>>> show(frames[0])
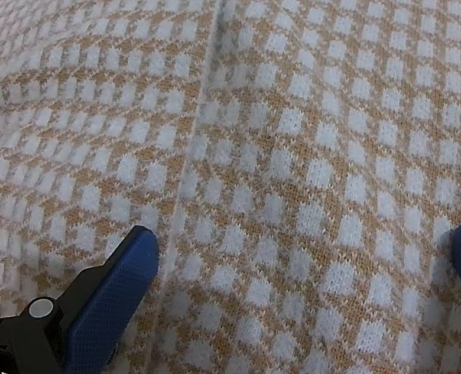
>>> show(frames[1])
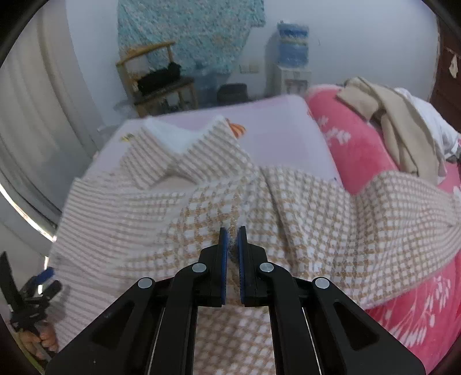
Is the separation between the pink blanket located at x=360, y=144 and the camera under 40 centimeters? yes
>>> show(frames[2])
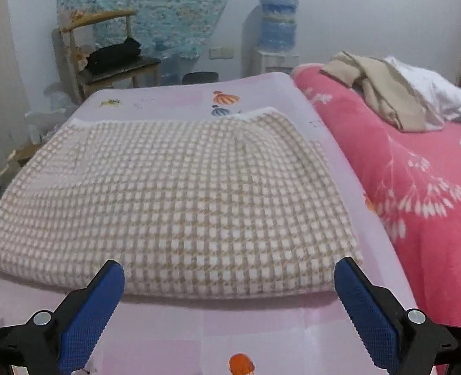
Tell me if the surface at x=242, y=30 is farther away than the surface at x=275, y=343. yes
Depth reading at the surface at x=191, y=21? 148.4 centimeters
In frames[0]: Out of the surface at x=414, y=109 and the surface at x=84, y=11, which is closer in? the surface at x=414, y=109
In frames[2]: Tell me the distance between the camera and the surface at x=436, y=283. 18.8 centimeters
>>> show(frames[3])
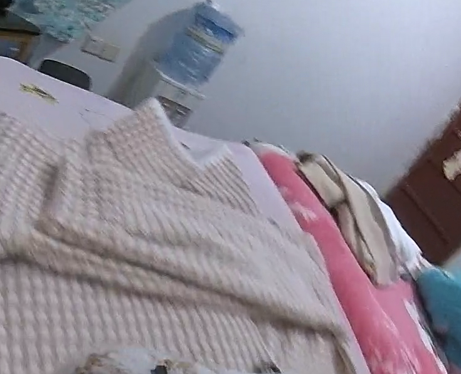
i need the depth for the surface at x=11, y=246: 24.1 centimeters
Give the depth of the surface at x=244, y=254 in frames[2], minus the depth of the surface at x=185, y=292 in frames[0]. 7.9 centimeters
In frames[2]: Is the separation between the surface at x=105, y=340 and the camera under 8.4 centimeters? no
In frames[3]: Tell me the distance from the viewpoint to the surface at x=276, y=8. 184.7 centimeters
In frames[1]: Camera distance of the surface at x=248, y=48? 114.9 centimeters
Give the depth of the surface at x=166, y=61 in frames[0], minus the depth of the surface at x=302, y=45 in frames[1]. -81.2 centimeters
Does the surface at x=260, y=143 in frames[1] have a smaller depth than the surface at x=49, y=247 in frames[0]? no
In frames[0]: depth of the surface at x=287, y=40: 12.5 centimeters
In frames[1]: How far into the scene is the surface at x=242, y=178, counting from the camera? 24.0 centimeters
